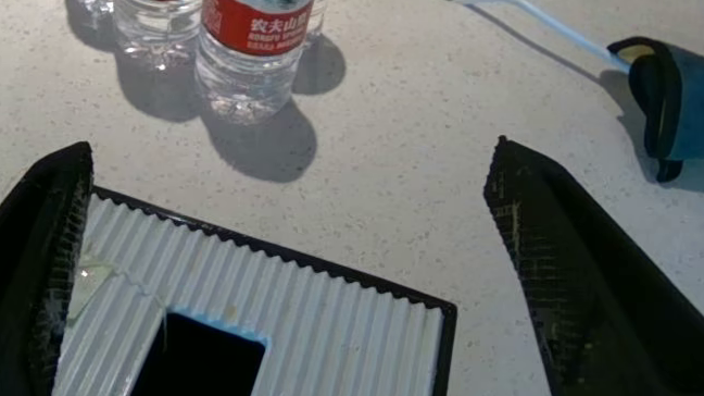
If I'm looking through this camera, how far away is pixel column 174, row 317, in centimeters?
19.2 centimeters or so.
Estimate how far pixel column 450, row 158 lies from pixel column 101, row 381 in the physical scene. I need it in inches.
Close to 12.5 inches.
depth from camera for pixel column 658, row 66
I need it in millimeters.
Estimated at 474 millimeters.
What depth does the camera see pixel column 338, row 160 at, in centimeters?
Pixel column 338, row 160 sits about 43.5 centimeters away.
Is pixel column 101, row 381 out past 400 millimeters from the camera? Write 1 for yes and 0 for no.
0
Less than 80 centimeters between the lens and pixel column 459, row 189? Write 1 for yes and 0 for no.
1
